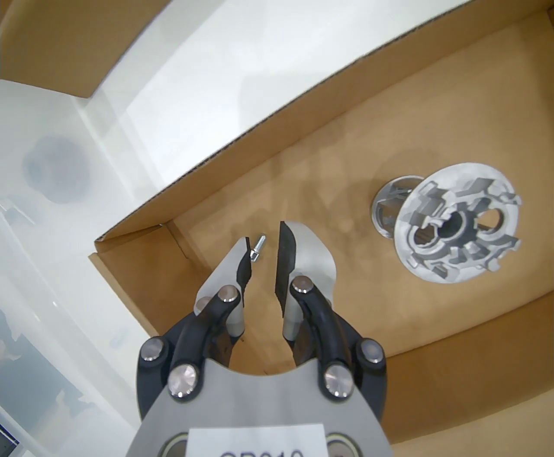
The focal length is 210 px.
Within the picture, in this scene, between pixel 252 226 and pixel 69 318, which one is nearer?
pixel 252 226

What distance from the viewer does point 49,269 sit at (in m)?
0.212

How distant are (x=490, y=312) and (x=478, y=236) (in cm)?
12.6

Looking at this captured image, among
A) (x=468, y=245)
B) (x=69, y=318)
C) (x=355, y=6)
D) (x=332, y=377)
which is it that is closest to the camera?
(x=332, y=377)

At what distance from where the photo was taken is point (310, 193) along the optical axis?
5.92 inches

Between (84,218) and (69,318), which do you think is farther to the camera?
(69,318)

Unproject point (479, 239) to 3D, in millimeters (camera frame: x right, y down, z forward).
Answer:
(99, 7, 92)

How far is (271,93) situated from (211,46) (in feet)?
0.166

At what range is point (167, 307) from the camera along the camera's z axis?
0.137 m

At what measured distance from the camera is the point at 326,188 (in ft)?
0.484

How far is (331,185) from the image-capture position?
0.146 m

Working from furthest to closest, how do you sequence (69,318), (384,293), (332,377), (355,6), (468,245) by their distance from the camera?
(69,318), (384,293), (355,6), (468,245), (332,377)

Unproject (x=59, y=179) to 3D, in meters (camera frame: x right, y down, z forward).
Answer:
(-0.191, -0.041, 0.175)

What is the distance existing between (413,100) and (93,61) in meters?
0.205

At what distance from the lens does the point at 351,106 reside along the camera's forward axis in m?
0.123

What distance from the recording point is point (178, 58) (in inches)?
5.36

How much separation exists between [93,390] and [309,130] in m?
0.415

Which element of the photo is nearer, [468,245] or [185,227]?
[468,245]

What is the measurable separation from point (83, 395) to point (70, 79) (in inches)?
15.64

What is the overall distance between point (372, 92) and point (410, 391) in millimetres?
215

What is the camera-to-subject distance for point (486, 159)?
12.7 centimetres

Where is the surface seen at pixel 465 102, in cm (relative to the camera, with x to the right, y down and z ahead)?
(12.3, -7.8, 12.0)

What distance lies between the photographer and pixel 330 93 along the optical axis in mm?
86
